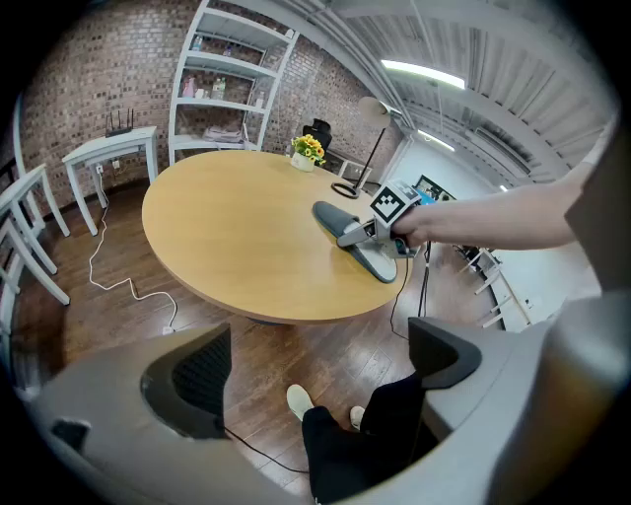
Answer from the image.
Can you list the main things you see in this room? I can see a round wooden table, a slipper, yellow flowers in a pot, a lamp, a white shelf, a small white table with a router, white chairs and a brick wall.
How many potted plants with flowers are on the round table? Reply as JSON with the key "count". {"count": 1}
From where the camera sits, does the surface at (264, 375) lie nearer than the surface at (269, 325)? yes
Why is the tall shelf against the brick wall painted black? The tall shelf against the brick wall is actually white, not black.
Give the depth of the surface at (439, 248) relative to the camera. Reply in plain English. The camera sees the surface at (439, 248) at a depth of 163.5 inches.
Work out how far the slipper @ (333, 216) is from the surface at (216, 244). Reply in plain English. The surface at (216, 244) lies at a distance from the slipper @ (333, 216) of about 12.6 inches.
From the camera, how far is the slipper @ (333, 216)? Reply in plain English. The estimated depth of the slipper @ (333, 216) from the camera is 17.4 inches.
